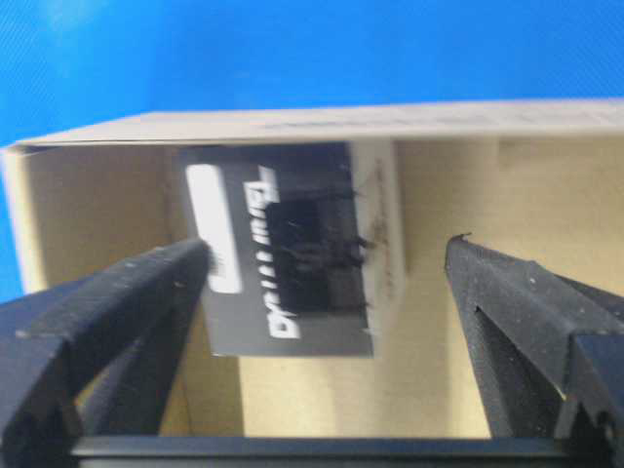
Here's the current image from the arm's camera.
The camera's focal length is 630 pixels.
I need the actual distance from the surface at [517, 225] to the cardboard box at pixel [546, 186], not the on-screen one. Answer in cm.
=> Around 1.5cm
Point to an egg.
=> No egg visible
